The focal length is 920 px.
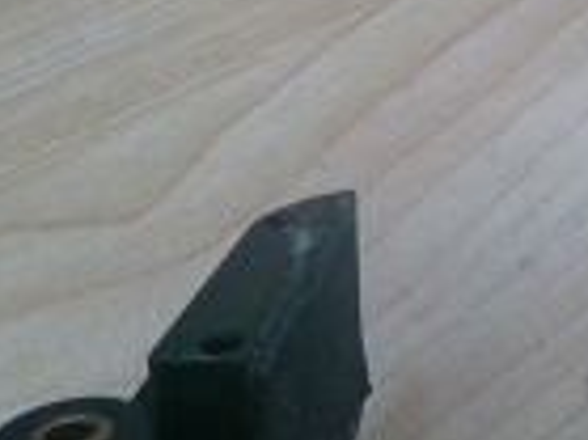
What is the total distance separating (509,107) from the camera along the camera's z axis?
0.136 metres

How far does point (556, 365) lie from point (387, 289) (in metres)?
0.025

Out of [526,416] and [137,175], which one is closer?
[526,416]

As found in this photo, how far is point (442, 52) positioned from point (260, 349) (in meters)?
0.083

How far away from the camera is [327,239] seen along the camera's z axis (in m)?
0.090

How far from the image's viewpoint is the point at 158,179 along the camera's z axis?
0.141 metres

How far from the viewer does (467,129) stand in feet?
0.444

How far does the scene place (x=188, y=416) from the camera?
0.073 m

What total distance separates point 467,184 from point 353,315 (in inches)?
1.65

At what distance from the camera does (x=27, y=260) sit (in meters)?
0.138

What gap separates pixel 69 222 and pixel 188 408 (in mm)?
72

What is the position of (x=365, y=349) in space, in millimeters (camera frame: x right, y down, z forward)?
(10, 17, 121)

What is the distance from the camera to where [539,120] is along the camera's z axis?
0.134 m

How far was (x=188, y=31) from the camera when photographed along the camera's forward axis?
0.507 feet

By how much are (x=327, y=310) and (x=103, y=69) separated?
3.11 inches

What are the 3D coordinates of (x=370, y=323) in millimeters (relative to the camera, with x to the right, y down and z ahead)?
(10, 14, 123)

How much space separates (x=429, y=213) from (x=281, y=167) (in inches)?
0.92

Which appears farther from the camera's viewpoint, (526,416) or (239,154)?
(239,154)

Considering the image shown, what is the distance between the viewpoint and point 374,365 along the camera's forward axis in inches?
4.74

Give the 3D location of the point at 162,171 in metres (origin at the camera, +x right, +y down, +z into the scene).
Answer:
(-0.018, -0.007, 0.142)
